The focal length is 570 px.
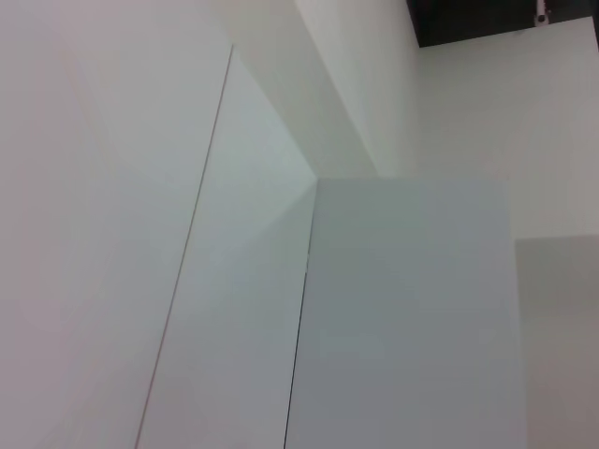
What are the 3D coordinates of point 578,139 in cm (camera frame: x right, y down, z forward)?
(110.8, -34.1, 223.6)

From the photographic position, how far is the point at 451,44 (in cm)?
272.3

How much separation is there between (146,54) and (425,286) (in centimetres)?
64.7

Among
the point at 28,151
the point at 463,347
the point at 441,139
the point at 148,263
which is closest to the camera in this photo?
the point at 28,151

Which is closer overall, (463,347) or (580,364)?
(463,347)

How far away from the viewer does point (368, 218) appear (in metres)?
1.182

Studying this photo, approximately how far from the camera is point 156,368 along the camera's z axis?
0.677 metres

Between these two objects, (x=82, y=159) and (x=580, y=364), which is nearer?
(x=82, y=159)

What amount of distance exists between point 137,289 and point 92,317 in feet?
0.255

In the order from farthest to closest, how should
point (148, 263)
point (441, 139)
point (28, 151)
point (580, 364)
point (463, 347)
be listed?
point (441, 139), point (580, 364), point (463, 347), point (148, 263), point (28, 151)

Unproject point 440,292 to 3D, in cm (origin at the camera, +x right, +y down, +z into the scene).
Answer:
(27.0, 12.0, 105.1)

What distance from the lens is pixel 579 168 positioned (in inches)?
85.79

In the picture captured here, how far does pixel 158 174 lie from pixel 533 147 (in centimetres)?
196.1

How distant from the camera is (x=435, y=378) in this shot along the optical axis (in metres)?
0.972

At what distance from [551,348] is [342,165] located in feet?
3.494

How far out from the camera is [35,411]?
1.663 ft

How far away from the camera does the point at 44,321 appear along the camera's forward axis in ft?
1.724

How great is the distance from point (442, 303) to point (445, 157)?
4.944 ft

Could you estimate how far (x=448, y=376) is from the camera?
3.175 ft

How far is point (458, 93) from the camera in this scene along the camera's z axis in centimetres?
256.5

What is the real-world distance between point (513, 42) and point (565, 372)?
1.488 meters

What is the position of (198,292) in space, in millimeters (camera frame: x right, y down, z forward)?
(-129, 89, 778)

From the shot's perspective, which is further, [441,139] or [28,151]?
[441,139]
